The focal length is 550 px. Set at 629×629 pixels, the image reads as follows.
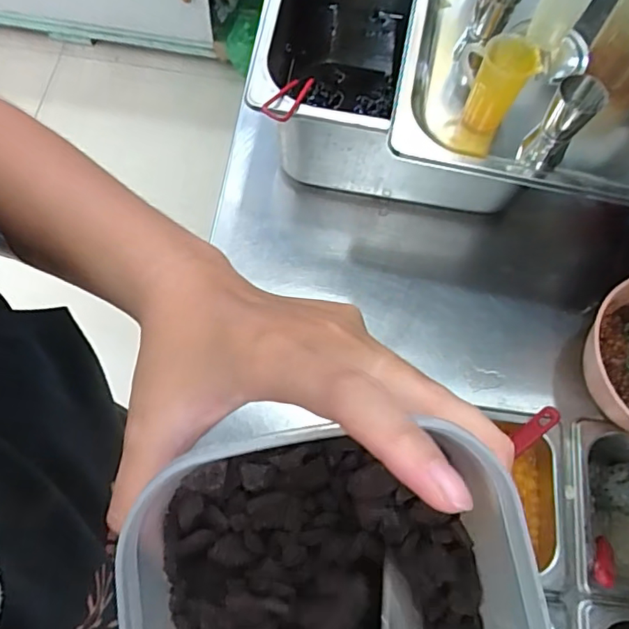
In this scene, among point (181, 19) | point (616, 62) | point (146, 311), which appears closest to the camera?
point (146, 311)

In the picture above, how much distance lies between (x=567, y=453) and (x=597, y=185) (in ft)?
0.829

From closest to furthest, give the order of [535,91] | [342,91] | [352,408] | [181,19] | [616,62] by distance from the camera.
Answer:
[352,408] < [616,62] < [535,91] < [342,91] < [181,19]

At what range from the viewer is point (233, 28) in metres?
1.582

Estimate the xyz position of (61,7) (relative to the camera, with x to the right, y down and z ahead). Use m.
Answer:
(-0.749, -0.911, 1.630)

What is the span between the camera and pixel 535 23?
1.682 feet

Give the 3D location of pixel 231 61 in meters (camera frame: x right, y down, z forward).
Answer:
(-0.252, -0.767, 1.662)

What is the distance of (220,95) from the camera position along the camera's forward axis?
1761mm

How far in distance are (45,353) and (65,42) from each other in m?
1.826

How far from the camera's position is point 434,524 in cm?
20.4

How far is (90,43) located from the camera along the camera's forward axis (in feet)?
5.647

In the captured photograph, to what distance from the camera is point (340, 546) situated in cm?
18.4

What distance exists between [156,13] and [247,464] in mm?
1736

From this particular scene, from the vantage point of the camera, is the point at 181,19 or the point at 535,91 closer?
the point at 535,91

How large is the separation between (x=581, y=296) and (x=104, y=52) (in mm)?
1686

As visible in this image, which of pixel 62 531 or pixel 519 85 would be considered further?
pixel 519 85

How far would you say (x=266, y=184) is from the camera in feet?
2.333

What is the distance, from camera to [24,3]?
1.630 meters

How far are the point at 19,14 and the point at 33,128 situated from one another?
1.738 metres

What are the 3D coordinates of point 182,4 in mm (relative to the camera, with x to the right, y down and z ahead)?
(-373, -874, 1550)

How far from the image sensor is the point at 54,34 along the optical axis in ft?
5.573

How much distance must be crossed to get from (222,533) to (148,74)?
73.42 inches

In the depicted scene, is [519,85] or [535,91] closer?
[519,85]
